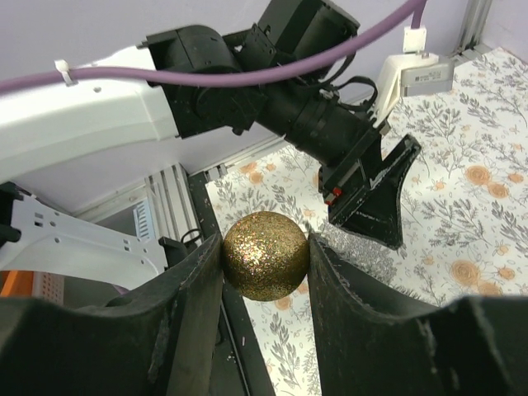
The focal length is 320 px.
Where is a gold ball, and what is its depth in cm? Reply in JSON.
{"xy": [266, 251], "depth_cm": 12.2}
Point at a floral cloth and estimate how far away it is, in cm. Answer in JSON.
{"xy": [464, 197], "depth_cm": 54.4}
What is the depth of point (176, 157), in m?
0.73
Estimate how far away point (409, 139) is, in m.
0.26
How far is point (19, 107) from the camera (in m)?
0.21
